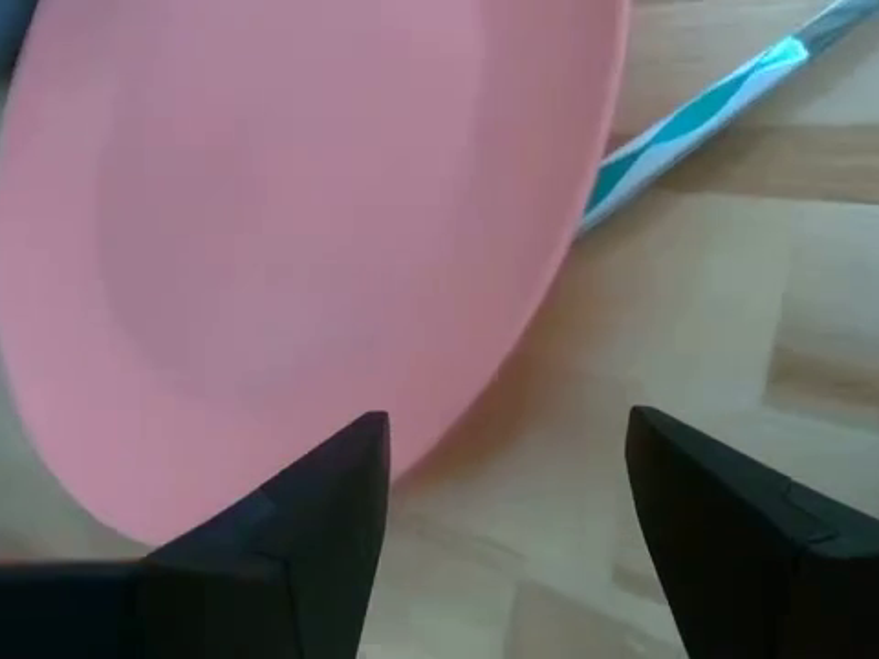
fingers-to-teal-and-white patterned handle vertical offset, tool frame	Up 4.6 cm.
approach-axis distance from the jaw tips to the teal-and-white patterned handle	3.8 cm.
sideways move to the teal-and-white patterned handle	Right 3.3 cm.
